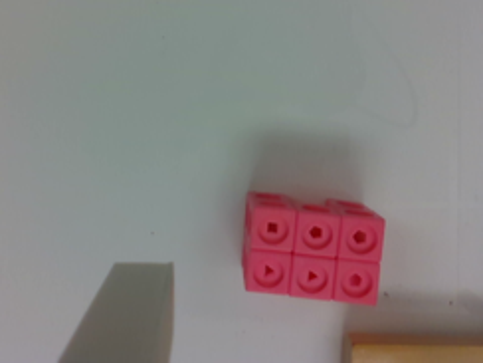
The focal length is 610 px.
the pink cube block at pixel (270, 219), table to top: 3.8 centimetres
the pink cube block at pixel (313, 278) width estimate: 1.9 centimetres
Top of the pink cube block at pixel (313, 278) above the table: 3.8 centimetres
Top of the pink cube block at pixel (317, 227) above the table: 3.9 centimetres
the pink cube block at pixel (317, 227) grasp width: 1.8 centimetres
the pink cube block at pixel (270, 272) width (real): 2.0 centimetres
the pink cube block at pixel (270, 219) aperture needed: 2.3 centimetres
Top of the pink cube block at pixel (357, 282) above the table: 3.8 centimetres
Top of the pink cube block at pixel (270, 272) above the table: 3.8 centimetres
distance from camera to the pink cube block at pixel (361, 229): 27.3 centimetres
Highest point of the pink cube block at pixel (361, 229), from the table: 3.8 centimetres
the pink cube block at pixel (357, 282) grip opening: 1.9 centimetres
